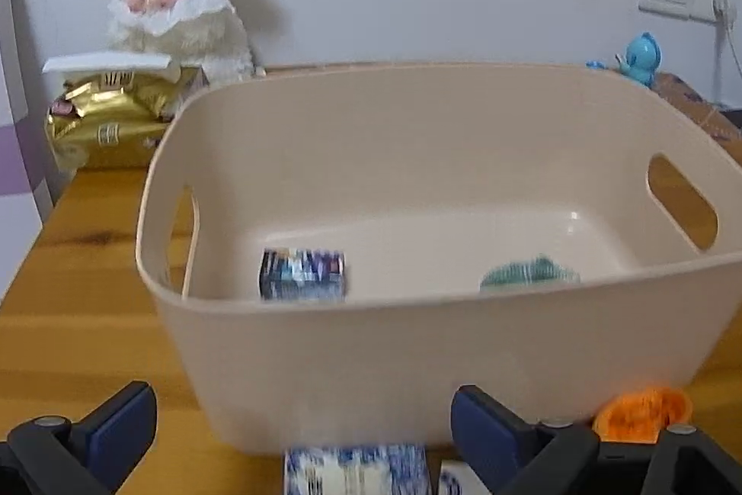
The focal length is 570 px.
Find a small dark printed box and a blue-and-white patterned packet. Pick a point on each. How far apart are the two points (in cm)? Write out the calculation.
Small dark printed box: at (303, 274), depth: about 33.9 cm
Blue-and-white patterned packet: at (356, 491), depth: about 23.1 cm
Offset in the image plane: about 9.4 cm
Depth offset = 33.9 - 23.1 = 10.8 cm
Straight-line distance = sqrt(offset in the image plane^2 + depth offset^2) = sqrt(9.4^2 + 10.8^2) = 14.3 cm
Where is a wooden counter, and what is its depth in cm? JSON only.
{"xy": [92, 255], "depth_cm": 41.0}
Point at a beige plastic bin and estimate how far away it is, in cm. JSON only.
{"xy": [458, 361], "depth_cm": 20.6}
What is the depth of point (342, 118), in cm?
35.9
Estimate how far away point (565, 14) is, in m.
0.62
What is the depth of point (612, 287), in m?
0.18
